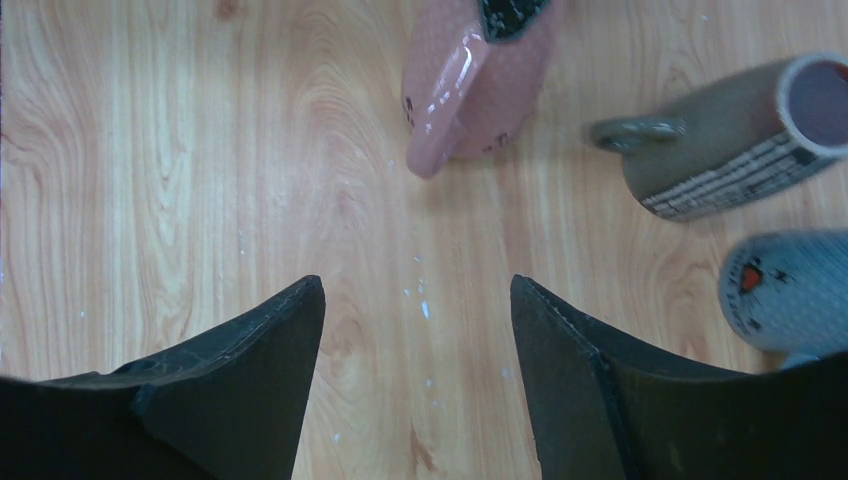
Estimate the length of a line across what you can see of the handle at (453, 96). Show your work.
Real size: about 6.1 cm
Edge pixels: (411, 170), (486, 42)
Size in the image = sqrt((486 - 411)^2 + (170 - 42)^2) = 148 px
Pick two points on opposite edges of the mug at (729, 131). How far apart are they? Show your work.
Real size: about 5.6 cm
Edge pixels: (712, 84), (754, 200)
Size in the image = sqrt((754 - 712)^2 + (200 - 84)^2) = 123 px
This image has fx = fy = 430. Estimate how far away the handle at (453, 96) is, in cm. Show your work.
Distance = focal length * real size / size in the image = 430 * 6.1 / 148 = 17.7 cm
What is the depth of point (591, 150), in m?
0.244
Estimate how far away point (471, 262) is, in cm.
23.2
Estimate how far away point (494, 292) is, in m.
0.232
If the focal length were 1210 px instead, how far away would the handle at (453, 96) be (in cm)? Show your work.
Distance = focal length * real size / size in the image = 1210 * 6.1 / 148 = 49.9 cm
